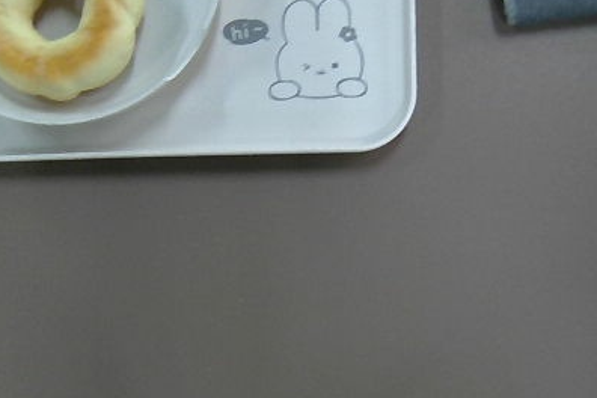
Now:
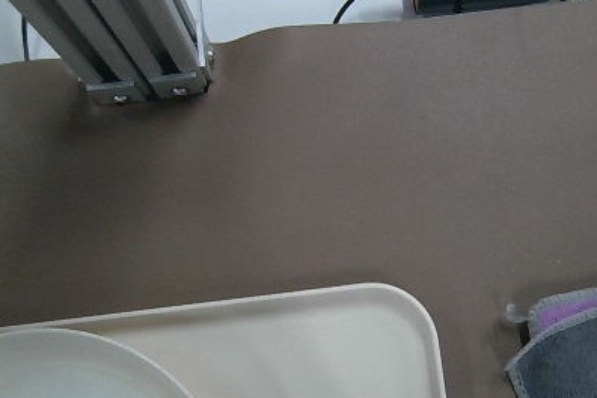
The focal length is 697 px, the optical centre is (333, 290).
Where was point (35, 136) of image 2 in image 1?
out of view
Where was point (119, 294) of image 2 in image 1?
out of view
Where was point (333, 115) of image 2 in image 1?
out of view
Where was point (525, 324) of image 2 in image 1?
out of view
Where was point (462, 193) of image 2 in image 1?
out of view
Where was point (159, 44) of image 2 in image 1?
out of view
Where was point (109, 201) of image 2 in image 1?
out of view
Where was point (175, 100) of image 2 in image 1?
out of view
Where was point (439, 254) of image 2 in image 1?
out of view
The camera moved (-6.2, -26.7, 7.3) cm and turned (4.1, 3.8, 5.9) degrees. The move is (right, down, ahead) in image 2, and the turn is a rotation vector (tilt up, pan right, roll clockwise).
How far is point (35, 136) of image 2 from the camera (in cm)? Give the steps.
In image 1: out of view, so can't triangulate
Depth by eye ≈ 39.9 cm
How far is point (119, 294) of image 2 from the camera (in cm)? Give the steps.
In image 1: out of view, so can't triangulate
Depth by eye ≈ 38.5 cm
